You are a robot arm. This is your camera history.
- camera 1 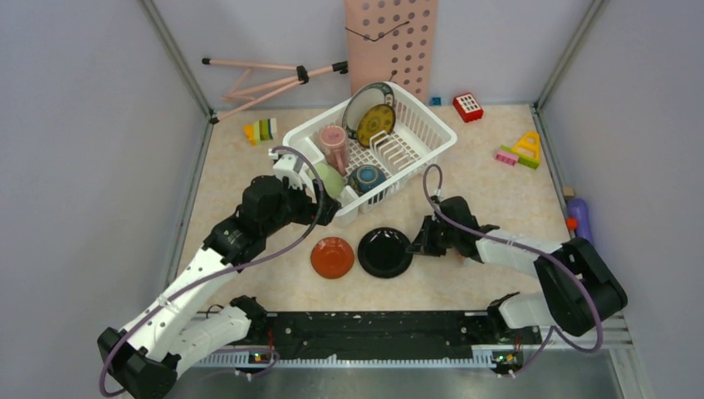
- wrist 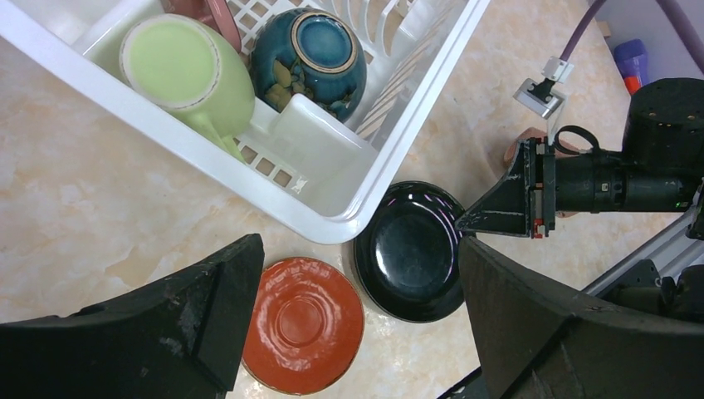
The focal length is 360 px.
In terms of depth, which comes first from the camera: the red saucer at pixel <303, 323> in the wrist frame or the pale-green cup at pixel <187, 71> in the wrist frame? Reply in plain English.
The pale-green cup.
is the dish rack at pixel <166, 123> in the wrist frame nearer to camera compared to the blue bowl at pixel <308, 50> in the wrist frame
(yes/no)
Yes
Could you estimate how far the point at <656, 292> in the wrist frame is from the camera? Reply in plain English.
Roughly 448 mm.
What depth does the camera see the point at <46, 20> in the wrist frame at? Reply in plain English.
Approximately 308 mm.
